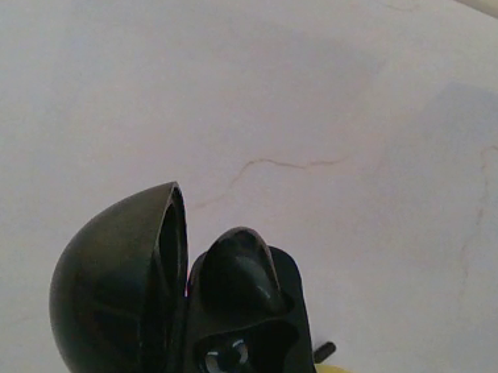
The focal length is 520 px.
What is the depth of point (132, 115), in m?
0.275
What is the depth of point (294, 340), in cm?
8.3
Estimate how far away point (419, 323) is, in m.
0.289
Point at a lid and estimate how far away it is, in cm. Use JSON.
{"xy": [121, 273], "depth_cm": 7.1}
